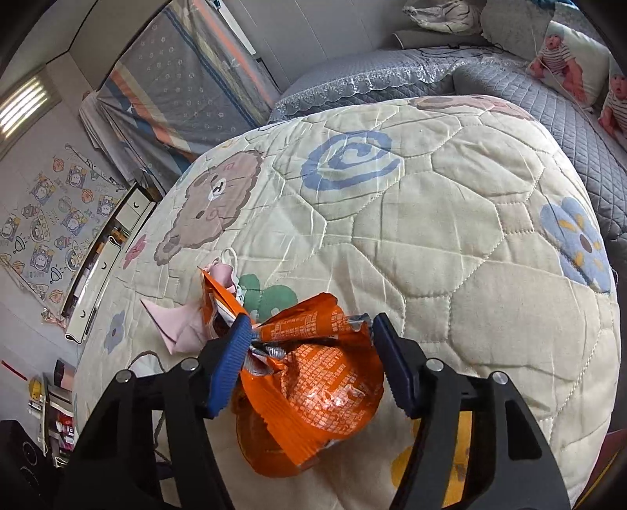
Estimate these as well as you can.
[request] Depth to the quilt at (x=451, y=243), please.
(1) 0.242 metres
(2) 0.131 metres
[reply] (2) 0.131 metres
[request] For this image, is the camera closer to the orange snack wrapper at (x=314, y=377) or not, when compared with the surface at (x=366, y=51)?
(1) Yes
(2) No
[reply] (1) Yes
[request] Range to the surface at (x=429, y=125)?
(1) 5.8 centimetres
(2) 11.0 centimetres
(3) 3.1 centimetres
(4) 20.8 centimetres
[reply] (4) 20.8 centimetres
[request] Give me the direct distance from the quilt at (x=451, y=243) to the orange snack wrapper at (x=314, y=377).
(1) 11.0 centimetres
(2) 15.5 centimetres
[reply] (1) 11.0 centimetres
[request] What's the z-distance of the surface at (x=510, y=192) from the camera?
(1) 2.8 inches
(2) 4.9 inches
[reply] (2) 4.9 inches
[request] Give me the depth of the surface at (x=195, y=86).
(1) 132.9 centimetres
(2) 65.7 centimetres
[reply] (1) 132.9 centimetres
